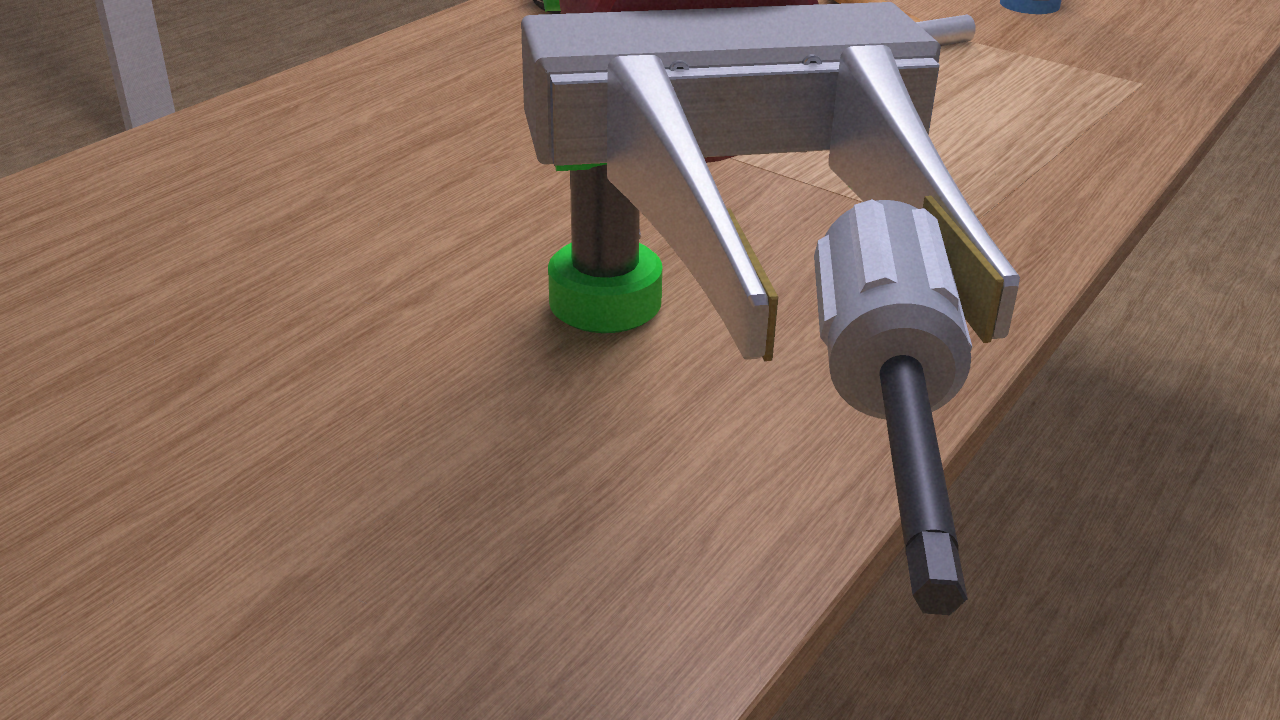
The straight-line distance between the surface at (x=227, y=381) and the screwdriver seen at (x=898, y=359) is sixty-two centimetres.
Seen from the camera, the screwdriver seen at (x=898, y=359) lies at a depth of twenty-one centimetres.
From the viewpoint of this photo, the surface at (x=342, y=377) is seventy-six centimetres away.
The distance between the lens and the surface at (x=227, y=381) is seventy-five centimetres.
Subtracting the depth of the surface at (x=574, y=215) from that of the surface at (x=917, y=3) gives fifty-nine centimetres.
